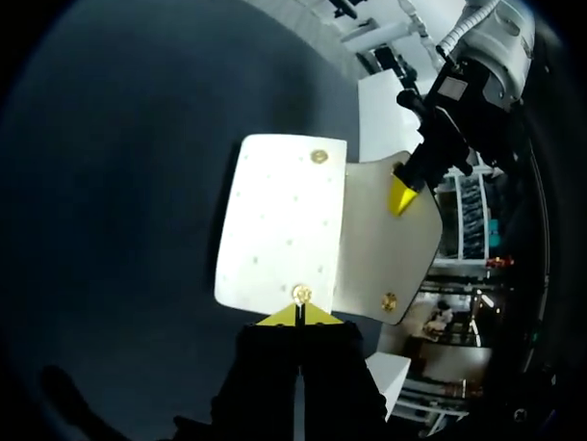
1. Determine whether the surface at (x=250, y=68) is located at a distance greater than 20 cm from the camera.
Yes
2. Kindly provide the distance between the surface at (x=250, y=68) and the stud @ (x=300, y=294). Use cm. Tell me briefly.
Around 35.8 cm.
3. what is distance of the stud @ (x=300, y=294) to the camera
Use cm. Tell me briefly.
Maybe 18.1 cm.
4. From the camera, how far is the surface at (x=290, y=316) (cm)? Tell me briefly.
About 9.0 cm.
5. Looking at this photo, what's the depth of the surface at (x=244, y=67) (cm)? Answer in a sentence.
It's about 27.0 cm away.
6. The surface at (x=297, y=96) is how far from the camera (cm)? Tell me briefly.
Maybe 35.6 cm.
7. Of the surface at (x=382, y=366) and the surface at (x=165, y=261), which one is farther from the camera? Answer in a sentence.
It's the surface at (x=382, y=366).
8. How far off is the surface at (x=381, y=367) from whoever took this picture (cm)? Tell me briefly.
Roughly 47.8 cm from the viewpoint.
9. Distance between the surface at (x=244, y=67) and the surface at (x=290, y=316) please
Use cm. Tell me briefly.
About 36.7 cm.
